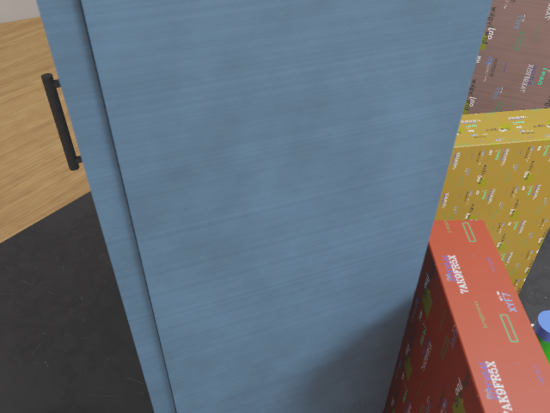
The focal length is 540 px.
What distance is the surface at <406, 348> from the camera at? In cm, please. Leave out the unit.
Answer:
47.6
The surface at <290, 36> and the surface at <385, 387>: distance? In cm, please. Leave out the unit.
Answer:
34.2
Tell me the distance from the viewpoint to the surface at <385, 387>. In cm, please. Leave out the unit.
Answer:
46.3
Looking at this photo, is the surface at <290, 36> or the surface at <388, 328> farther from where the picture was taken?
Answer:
surface at <388, 328>
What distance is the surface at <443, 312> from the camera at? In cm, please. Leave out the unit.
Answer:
37.2
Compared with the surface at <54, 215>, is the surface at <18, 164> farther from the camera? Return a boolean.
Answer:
true
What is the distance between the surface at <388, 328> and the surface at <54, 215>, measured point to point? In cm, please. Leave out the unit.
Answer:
63.2
